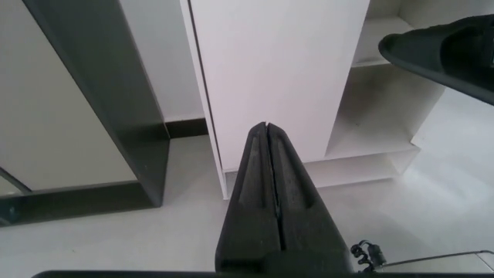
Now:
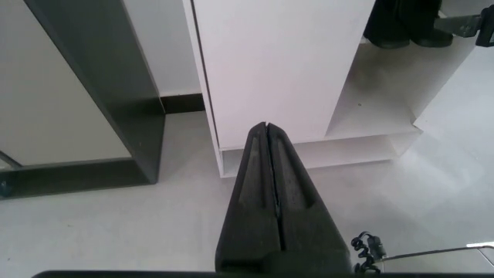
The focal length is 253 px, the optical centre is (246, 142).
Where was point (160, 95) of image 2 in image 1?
[164, 120]
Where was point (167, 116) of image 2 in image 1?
[171, 140]
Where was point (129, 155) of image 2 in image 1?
[134, 178]
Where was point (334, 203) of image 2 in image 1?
[338, 223]
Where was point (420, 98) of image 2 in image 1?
[415, 117]
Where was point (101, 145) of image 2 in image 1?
[108, 169]
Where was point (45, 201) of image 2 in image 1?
[51, 226]
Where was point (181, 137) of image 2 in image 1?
[185, 161]
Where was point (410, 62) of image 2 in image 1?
[402, 83]
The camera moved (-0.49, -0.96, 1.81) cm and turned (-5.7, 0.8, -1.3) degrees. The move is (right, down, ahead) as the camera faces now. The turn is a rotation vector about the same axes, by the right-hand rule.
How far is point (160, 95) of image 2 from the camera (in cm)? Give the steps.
In image 1: (164, 120)
Lens distortion: small
Corrected for the turn = (164, 120) rotated by (5.7, -0.8, 1.3) degrees = (160, 92)
Shift in y = 92 − 95 = -3 px, too small to triangulate
Depth by eye ≈ 77.8 cm
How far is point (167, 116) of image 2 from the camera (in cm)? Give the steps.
In image 1: (171, 140)
Lens distortion: small
Corrected for the turn = (171, 140) rotated by (5.7, -0.8, 1.3) degrees = (167, 113)
Shift in y = 113 − 116 = -3 px, too small to triangulate
Depth by eye ≈ 82.4 cm
